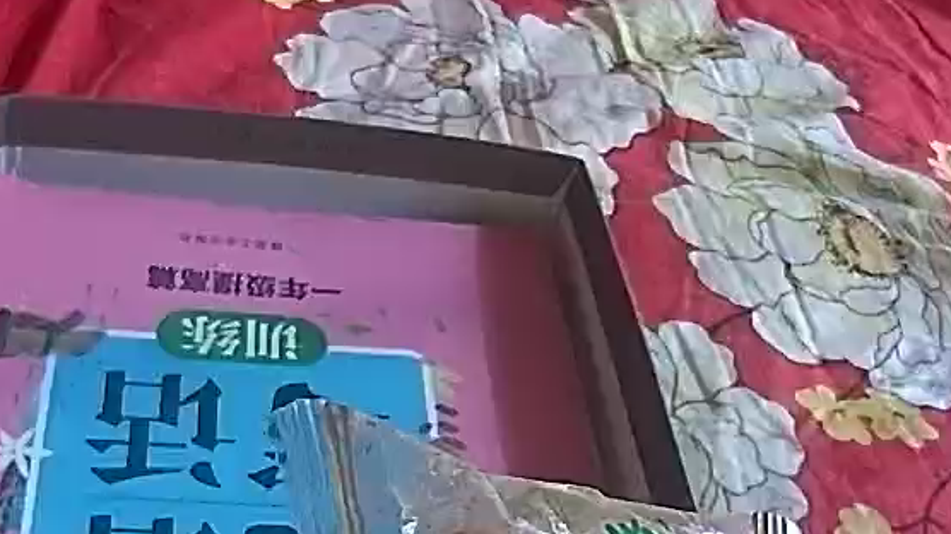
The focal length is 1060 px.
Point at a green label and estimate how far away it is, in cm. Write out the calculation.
Location: (271, 341)
Opposite edges: (156, 331), (325, 344)
Span in the image = √((325 − 156)² + (344 − 331)²) = 169 px
Real span ≈ 5.2 cm
Depth = focal length × real span / span in the image = 1060 × 5.2 / 169 = 32.6 cm
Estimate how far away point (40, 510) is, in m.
0.247
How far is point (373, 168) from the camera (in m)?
0.352
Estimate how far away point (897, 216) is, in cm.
44.9
